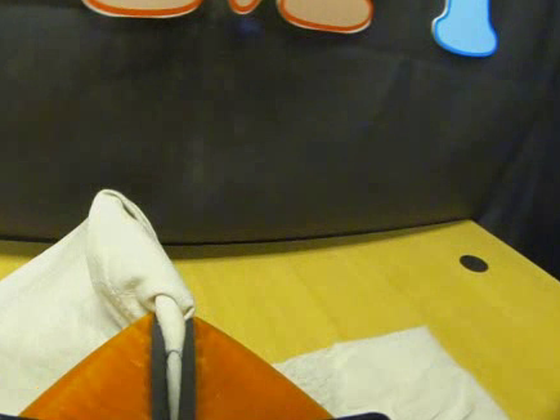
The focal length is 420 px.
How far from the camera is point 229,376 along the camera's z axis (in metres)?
0.107

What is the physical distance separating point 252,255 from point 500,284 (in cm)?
40.5

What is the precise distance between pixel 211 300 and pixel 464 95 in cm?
51.0

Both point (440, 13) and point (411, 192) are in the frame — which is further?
point (411, 192)

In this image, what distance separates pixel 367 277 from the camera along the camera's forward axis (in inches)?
22.42

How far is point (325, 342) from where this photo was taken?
434 millimetres

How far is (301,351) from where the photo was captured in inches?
16.38

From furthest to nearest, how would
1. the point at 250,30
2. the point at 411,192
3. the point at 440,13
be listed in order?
1. the point at 411,192
2. the point at 440,13
3. the point at 250,30

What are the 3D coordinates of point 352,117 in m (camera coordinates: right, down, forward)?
(0.096, -0.129, 0.512)

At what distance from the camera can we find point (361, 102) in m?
0.505

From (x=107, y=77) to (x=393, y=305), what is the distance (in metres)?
0.451

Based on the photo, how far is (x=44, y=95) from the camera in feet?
1.023

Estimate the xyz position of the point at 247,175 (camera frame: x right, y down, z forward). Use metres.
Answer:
(-0.038, -0.045, 0.483)

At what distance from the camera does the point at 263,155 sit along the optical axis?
47.6 cm

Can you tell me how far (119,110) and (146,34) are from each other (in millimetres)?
87

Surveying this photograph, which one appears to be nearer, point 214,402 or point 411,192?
point 214,402

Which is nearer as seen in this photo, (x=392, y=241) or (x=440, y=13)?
(x=440, y=13)

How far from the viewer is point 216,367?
111mm

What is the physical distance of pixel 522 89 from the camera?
685mm

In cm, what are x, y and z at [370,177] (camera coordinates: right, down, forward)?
(13.4, -5.1, 60.0)

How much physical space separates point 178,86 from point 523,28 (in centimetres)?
65.3

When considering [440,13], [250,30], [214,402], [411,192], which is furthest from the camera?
[411,192]

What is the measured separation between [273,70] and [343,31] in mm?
104
